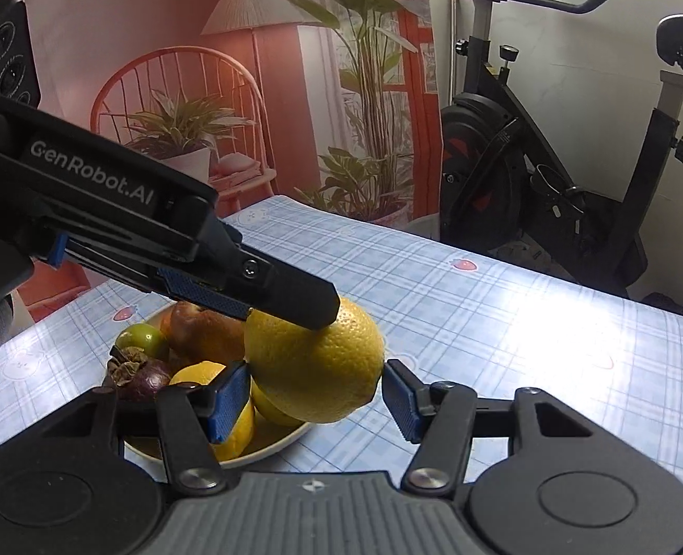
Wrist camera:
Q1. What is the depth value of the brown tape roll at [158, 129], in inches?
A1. Brown tape roll not visible.

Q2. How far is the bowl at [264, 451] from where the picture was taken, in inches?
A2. Approx. 7.9 inches.

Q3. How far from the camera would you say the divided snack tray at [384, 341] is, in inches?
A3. Not in this picture.

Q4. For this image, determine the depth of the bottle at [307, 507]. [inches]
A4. Bottle not visible.

